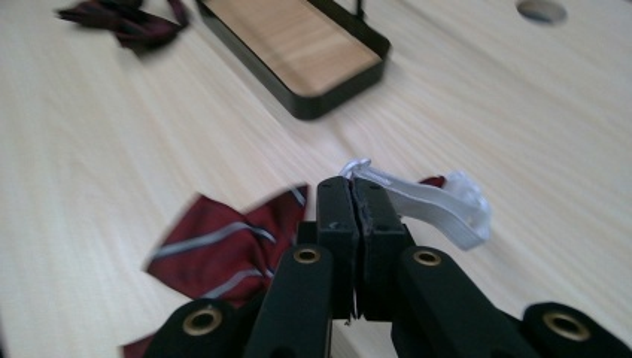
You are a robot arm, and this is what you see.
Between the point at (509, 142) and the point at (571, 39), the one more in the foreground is the point at (509, 142).
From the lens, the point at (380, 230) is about 7.6 cm away.
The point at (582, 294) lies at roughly 19.4 cm from the camera.
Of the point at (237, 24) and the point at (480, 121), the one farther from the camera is the point at (237, 24).
